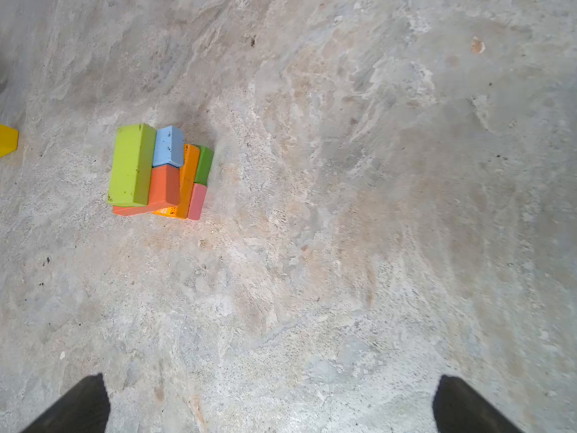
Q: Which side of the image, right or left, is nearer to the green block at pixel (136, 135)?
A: left
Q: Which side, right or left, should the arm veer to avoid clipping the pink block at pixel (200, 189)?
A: right
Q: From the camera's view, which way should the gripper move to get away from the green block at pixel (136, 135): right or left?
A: right
